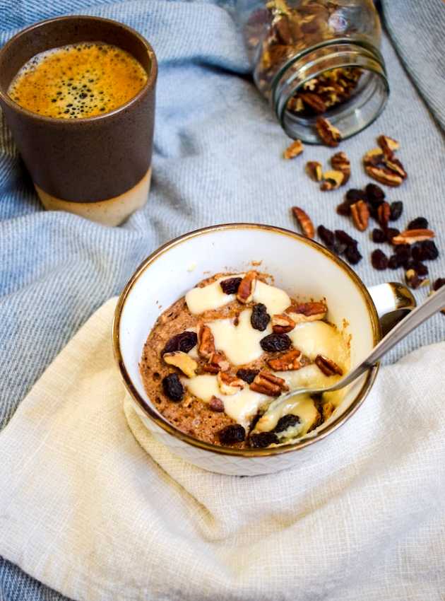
> Width across the white ceramic bowl @ column 291, row 276, please.
A. 13.3 inches B. 2.4 inches C. 7.6 inches D. 4.3 inches
D
> Tell me how far into the scene the white ceramic bowl @ column 291, row 276 sits, measured from the camera.
A. 18.6 inches B. 28.1 inches C. 12.3 inches D. 42.6 inches
A
> More than 7.7 inches wide: is that true of the gold rim on bowl @ column 229, row 450?
A. Yes B. No
B
